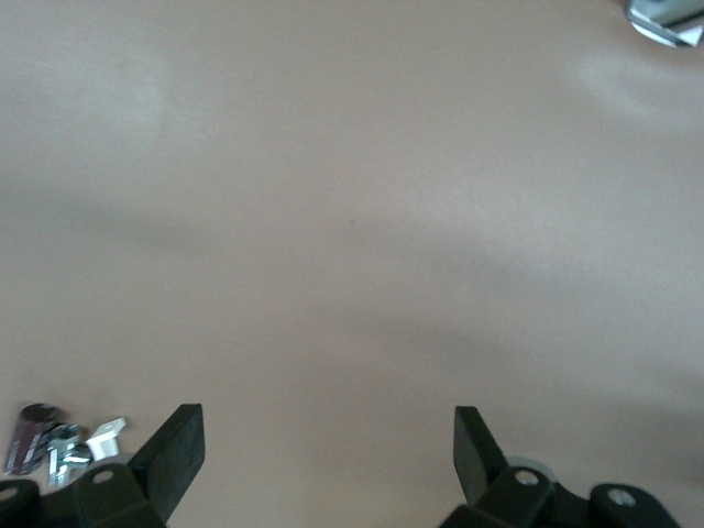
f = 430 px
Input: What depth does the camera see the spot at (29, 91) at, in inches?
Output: 14.0 inches.
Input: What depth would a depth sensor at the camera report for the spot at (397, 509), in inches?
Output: 19.8 inches.
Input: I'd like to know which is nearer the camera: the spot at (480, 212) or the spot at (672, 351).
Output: The spot at (480, 212).
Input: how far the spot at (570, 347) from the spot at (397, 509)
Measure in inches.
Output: 10.9 inches.
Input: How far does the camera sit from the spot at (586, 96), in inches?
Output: 16.5 inches.
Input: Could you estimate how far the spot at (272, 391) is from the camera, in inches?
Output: 17.6 inches.
